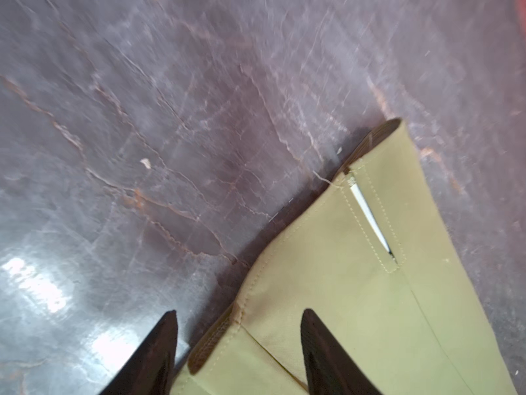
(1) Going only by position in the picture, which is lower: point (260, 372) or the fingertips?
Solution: point (260, 372)
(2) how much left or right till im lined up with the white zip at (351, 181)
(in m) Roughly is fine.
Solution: right 0.08
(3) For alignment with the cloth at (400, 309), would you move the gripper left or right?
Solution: right
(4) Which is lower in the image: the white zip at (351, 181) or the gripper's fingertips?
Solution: the gripper's fingertips
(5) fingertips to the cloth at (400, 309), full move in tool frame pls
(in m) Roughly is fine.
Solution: right 0.14, down 0.08, forward 0.07
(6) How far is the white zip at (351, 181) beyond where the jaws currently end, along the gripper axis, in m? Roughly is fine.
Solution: 0.08
